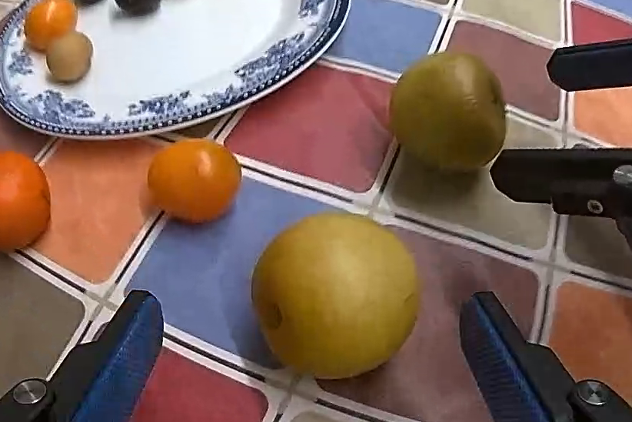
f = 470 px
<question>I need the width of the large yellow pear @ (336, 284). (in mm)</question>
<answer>46</answer>
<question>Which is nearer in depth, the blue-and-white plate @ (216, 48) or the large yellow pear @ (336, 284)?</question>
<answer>large yellow pear</answer>
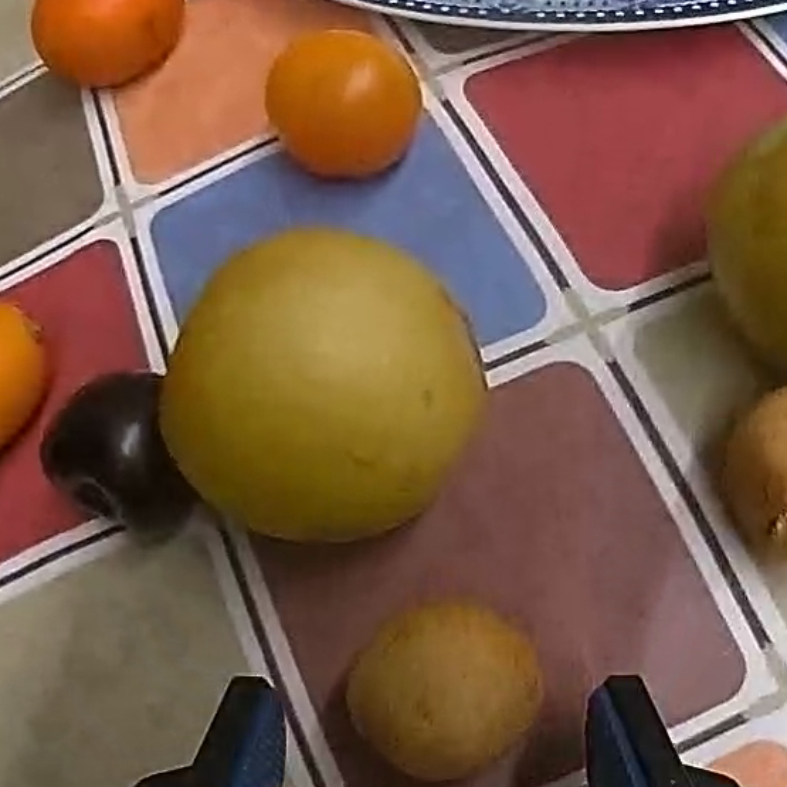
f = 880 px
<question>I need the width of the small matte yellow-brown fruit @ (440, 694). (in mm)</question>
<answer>26</answer>
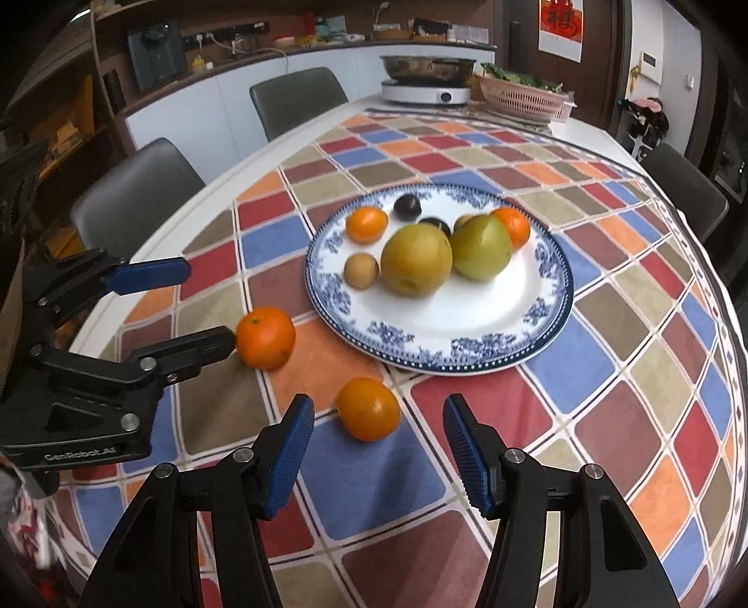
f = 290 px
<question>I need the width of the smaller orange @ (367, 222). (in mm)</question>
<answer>34</answer>
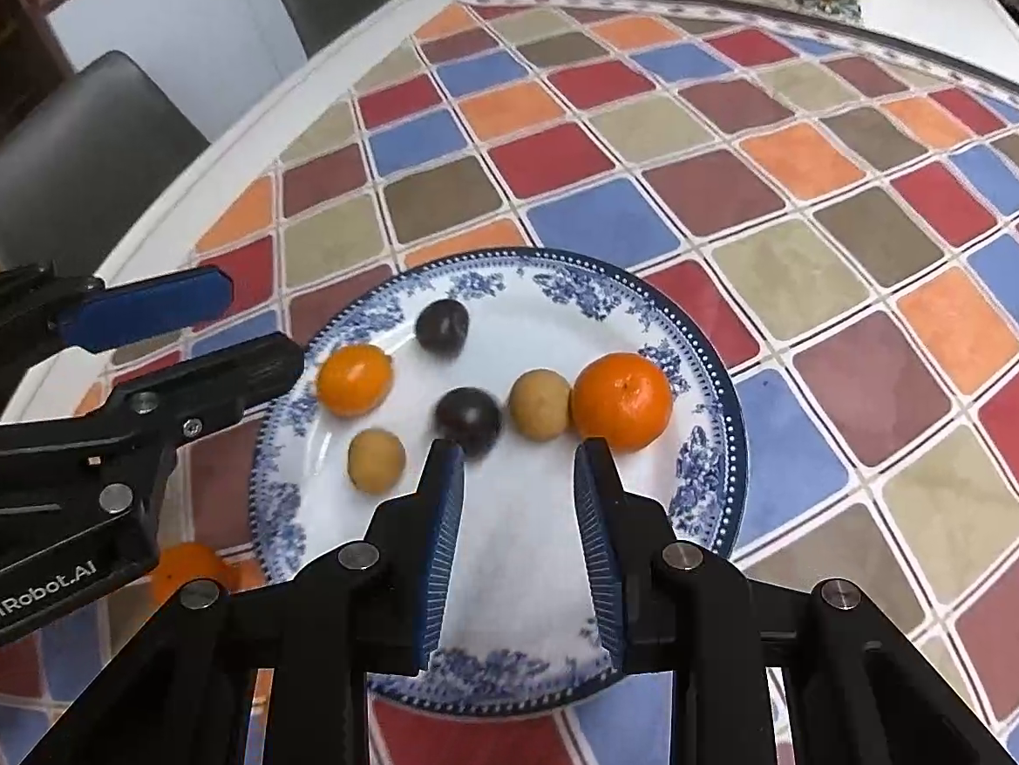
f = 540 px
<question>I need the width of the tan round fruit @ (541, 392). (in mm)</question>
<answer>25</answer>
